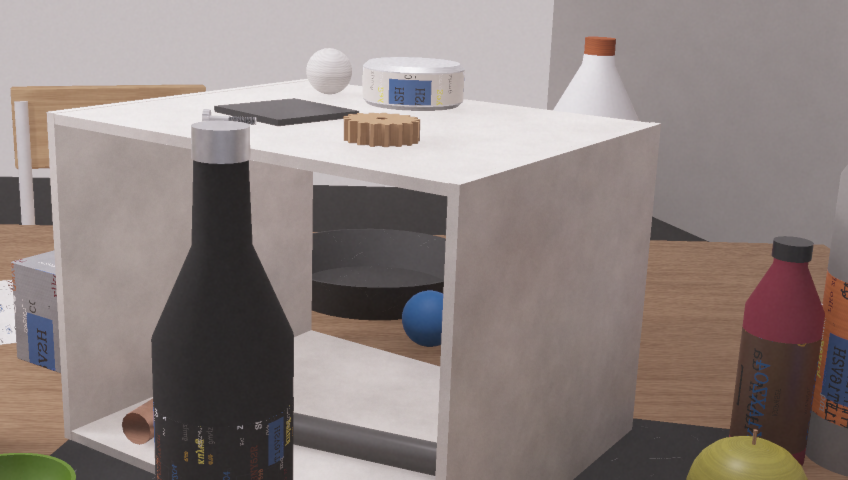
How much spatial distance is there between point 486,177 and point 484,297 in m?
0.076

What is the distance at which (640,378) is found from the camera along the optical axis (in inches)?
41.05

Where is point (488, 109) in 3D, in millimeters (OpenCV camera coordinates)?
(54, -108, 904)

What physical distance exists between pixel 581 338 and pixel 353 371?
0.922ft

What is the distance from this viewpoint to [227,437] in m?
0.565

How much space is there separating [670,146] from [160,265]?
416.7 centimetres

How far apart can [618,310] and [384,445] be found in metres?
0.211

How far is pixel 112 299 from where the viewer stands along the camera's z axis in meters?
0.883

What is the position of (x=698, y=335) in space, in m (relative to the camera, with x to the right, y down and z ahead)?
(0.294, 0.102, 1.165)

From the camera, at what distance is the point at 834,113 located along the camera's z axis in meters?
3.880

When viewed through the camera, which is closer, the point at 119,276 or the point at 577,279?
the point at 577,279

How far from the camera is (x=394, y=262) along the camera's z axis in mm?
1353

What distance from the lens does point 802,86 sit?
402.6 centimetres

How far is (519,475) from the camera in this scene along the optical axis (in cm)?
75.5

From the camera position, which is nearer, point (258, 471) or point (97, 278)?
point (258, 471)

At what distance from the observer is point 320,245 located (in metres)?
1.337

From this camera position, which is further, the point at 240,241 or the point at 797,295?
the point at 797,295
